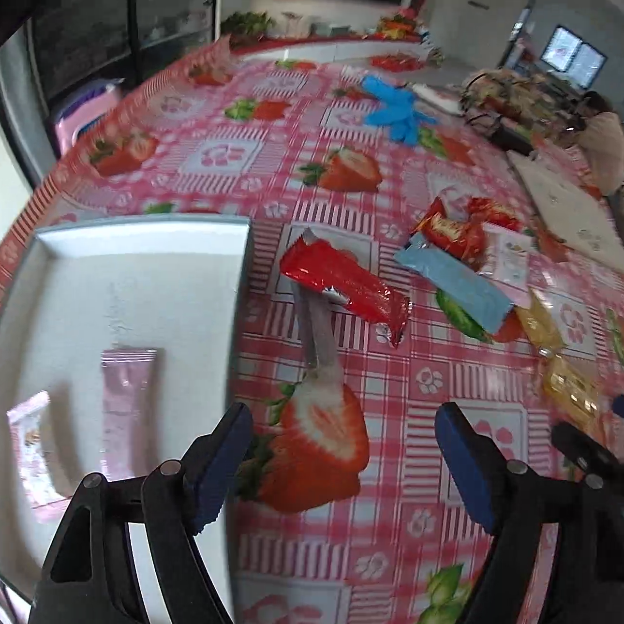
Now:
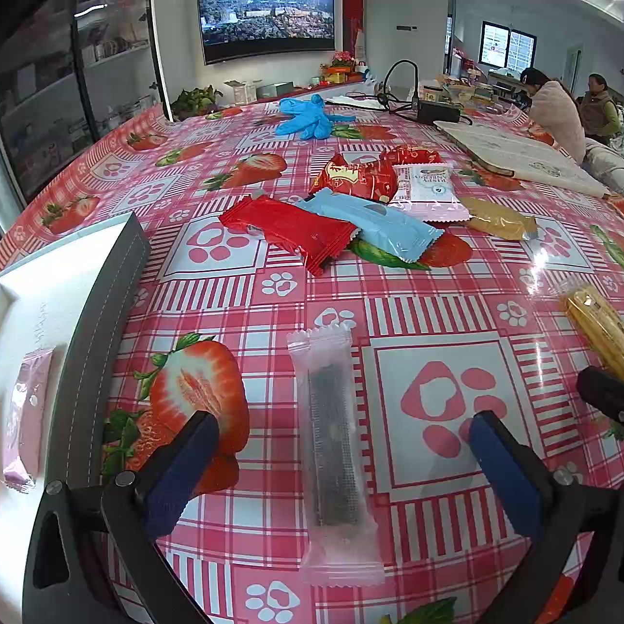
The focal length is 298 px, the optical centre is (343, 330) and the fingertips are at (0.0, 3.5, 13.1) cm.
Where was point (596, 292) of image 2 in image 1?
[590, 378]
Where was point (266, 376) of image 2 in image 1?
[382, 417]
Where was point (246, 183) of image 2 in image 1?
[345, 190]
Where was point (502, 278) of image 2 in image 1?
[535, 360]
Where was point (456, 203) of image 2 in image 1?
[526, 292]
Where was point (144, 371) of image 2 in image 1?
[272, 398]
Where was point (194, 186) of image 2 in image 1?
[286, 171]
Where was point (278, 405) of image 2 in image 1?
[389, 440]
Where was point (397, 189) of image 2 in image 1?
[486, 261]
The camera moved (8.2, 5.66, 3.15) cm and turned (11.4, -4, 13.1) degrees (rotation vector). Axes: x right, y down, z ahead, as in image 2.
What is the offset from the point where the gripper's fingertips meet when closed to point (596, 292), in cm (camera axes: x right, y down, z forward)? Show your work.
In image 1: (590, 378)
Lens distortion: too large to triangulate
Depth ≈ 13.7 cm
Right of the camera ≈ 16.1 cm
Down from the camera ≈ -2.4 cm
Offset = (right, down, depth) − fingertips = (16.1, -2.4, 13.7) − (0.0, 3.5, 13.1) = (16.1, -5.9, 0.6) cm
Would the fingertips close on that exact spot? no
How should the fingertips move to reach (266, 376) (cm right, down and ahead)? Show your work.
In image 1: (382, 417)
Lens distortion: small
Corrected for the turn = (382, 417) rotated by (-11.4, 4, -13.1) degrees = (435, 472)
Shift in x = 435 − 266 = 169 px
Pixels from centre = 435 − 343 = 92 px
Depth = (focal length × move right − pixels from centre × move ahead) ÷ shift = (298 × 8.2 − 92 × 3.15) ÷ 169 = (2443.6 − 289.8) ÷ 169 = 2153.8 ÷ 169 = 12.7 cm
Right of the camera = (x − centre x) × depth ÷ focal length = (266 − 343) × 12.7 ÷ 298 = -3.3 cm
Down from the camera = (y − centre y) × depth ÷ focal length = (376 − 330) × 12.7 ÷ 298 = 2.0 cm
Offset = (right, down, depth) − fingertips = (-3.3, 2.0, 12.7) − (0.0, 3.5, 13.1) = (-3.3, -1.5, -0.4) cm
Would the fingertips close on that exact spot? maybe
